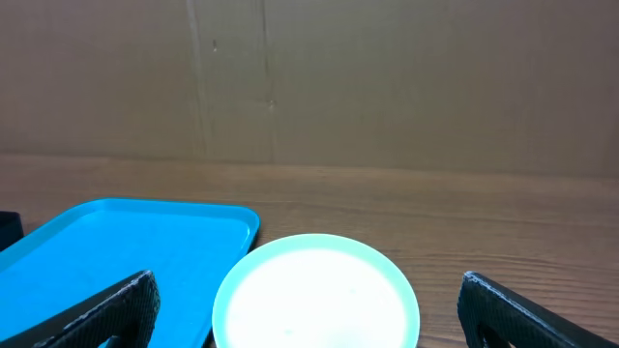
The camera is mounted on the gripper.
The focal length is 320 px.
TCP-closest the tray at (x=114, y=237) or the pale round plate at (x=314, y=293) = the pale round plate
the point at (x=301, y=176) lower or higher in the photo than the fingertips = higher
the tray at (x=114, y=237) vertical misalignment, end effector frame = down 0.188 m
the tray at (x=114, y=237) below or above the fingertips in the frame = above
